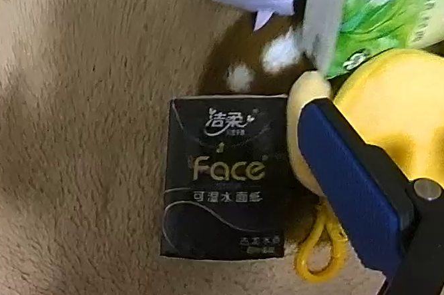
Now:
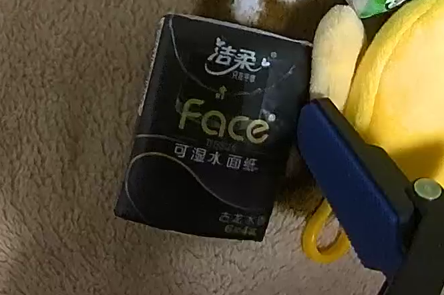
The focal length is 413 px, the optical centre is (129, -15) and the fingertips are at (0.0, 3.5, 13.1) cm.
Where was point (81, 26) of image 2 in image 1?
[110, 99]
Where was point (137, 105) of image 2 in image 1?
[155, 159]
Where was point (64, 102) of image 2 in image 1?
[97, 159]
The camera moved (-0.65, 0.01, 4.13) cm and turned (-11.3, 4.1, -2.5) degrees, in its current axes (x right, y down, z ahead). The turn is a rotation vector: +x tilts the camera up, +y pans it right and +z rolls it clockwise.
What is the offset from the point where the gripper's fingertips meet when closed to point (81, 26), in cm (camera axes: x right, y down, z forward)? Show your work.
In image 1: (110, 99)
Lens distortion: too large to triangulate
Estimated depth ≈ 14.2 cm
Right of the camera = (x - centre x) × depth / focal length = (81 - 129) × 14.2 / 413 = -1.7 cm
Down from the camera = (y - centre y) × depth / focal length = (26 - (-15)) × 14.2 / 413 = 1.4 cm
From the fingertips = (right, down, depth) - fingertips = (-1.7, 1.4, 14.2) - (0.0, 3.5, 13.1) = (-1.7, -2.1, 1.1) cm
Between the fingers? no
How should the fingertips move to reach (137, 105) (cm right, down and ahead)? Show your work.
In image 1: (155, 159)
Lens distortion: too large to triangulate
Estimated depth ≈ 13.4 cm
Right of the camera = (x - centre x) × depth / focal length = (137 - 129) × 13.4 / 413 = 0.3 cm
Down from the camera = (y - centre y) × depth / focal length = (105 - (-15)) × 13.4 / 413 = 3.9 cm
From the fingertips = (right, down, depth) - fingertips = (0.3, 3.9, 13.4) - (0.0, 3.5, 13.1) = (0.3, 0.4, 0.3) cm
Between the fingers? yes
